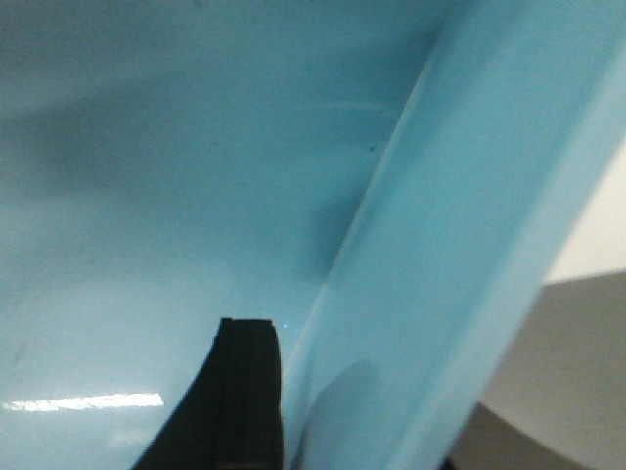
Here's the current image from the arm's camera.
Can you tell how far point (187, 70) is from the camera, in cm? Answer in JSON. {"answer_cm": 12.7}
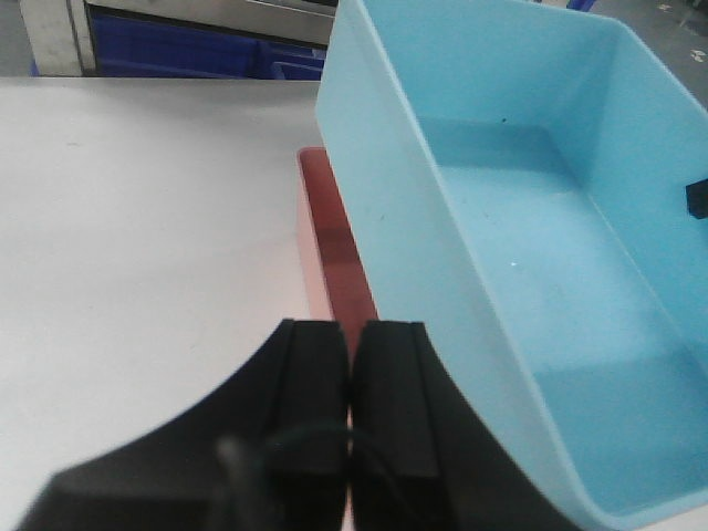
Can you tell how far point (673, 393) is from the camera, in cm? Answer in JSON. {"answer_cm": 31.6}
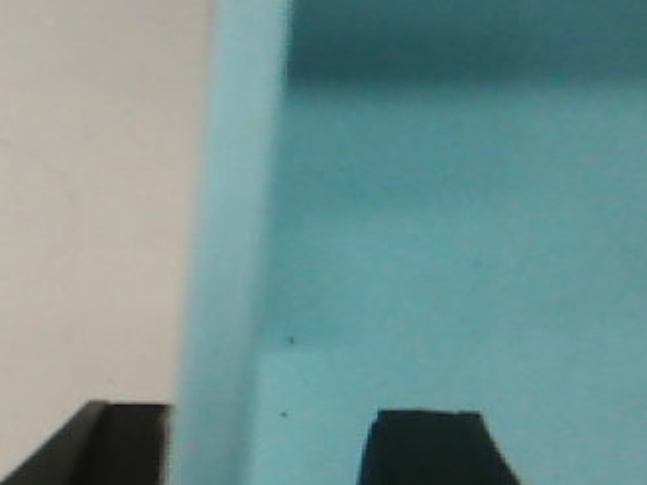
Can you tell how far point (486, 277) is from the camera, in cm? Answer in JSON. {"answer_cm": 21.2}
